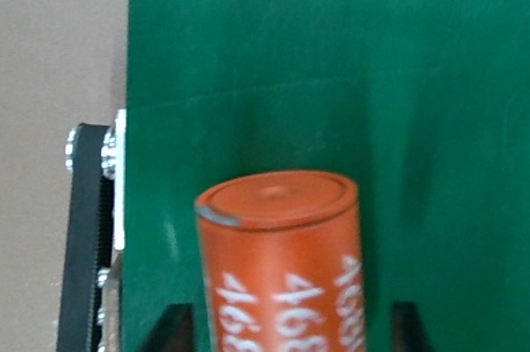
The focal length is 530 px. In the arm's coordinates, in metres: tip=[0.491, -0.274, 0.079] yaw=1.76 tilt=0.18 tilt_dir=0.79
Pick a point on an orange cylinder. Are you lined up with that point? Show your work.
Orange cylinder: pixel (282, 248)
Going straight down, the gripper lands at: (293, 328)
Error right in the picture ≈ -0.002 m
Error up in the picture ≈ 0.041 m
Picture right, in the arm's axes = (cos(yaw), sin(yaw)) = (cos(1.76), sin(1.76)) = (-0.188, 0.982)
Picture up, in the arm's axes = (-sin(yaw), cos(yaw)) = (-0.982, -0.188)
Move = error right * picture right + error up * picture up = -0.002 * (-0.188, 0.982) + 0.041 * (-0.982, -0.188) = (-0.040, -0.010) m
Goal = tip + move = (0.491, -0.274) + (-0.040, -0.010) = (0.451, -0.284) m
Distance to move = sqrt((-0.040)^2 + (-0.010)^2) = 0.041 m
Lined up (within 0.02 m)? 0.041 >= 0.02, so no
